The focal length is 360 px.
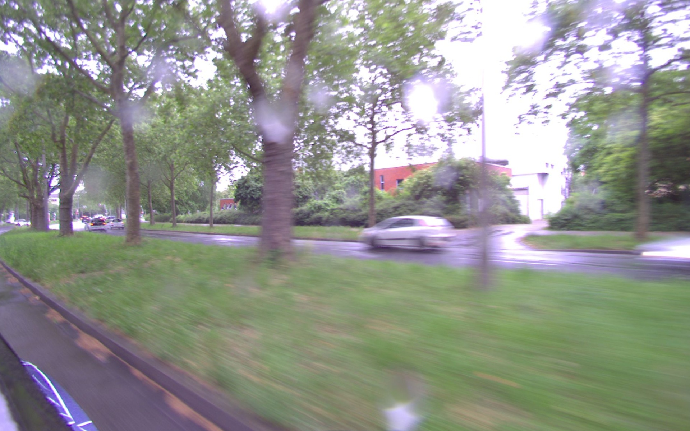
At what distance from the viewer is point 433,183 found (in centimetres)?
2929

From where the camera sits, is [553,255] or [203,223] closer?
[553,255]

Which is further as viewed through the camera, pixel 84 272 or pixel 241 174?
pixel 241 174

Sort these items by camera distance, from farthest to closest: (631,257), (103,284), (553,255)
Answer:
(553,255), (631,257), (103,284)

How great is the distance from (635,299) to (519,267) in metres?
6.82

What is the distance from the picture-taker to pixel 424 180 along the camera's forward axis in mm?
30195

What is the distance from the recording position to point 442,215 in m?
27.1

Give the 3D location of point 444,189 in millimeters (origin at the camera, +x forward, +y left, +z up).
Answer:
(27459, -8005, 1813)

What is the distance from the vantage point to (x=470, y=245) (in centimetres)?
1434

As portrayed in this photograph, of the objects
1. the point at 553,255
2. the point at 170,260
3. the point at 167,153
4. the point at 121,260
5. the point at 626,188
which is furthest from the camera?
the point at 167,153

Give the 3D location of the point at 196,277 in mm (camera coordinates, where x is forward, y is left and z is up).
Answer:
(7998, 3187, -1381)

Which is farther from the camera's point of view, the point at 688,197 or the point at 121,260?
the point at 688,197

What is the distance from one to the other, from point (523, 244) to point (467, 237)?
16.3 ft

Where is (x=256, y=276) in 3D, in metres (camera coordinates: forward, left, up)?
(7.20, 1.67, -1.21)

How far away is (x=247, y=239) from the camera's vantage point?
28.5 m

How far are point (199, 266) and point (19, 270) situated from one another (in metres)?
5.60

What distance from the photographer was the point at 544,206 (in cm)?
4888

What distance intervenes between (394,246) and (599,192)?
63.2 feet

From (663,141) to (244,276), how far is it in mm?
20982

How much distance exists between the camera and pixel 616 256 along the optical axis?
12742mm

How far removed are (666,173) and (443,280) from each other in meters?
18.1

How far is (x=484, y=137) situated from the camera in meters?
4.69

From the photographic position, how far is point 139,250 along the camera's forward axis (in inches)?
533
